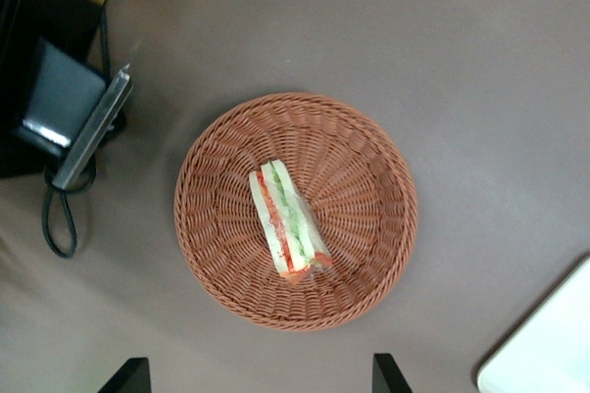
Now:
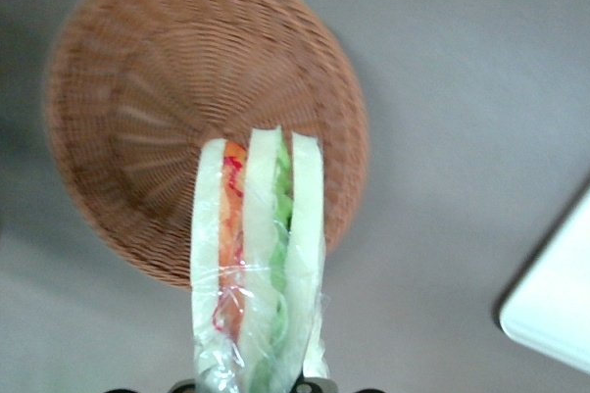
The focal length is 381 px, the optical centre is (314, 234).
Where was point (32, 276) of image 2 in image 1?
[102, 285]
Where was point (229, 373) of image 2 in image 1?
moved
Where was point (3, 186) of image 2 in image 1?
[106, 209]
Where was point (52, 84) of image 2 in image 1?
[195, 152]
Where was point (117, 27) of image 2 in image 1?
[252, 123]
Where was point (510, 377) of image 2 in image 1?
out of view
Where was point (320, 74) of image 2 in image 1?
[390, 186]
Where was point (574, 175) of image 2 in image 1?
[542, 284]
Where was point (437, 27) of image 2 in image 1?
[469, 169]
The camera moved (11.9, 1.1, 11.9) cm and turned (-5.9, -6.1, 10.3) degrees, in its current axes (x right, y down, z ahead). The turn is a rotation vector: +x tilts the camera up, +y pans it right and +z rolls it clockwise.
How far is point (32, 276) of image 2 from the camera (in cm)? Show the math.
Same point in image 1: (102, 285)
Lens distortion: small
With the camera's turn undone = (102, 285) rotated by (5.9, 6.1, -10.3) degrees = (163, 275)
Disparity in x = 163 - 32 = 131 px
Pixels from centre = 163 - 314 = -151 px
Depth = (focal length × move right - pixels from centre × move ahead) / disparity = (381 × 11.9 - (-151) × 11.9) / 131 = (4533.9 - (-1796.9)) / 131 = 6330.8 / 131 = 48.3 cm
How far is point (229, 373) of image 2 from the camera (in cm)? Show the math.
Same point in image 1: it moved, so can't triangulate
Depth ≈ 11.1 cm
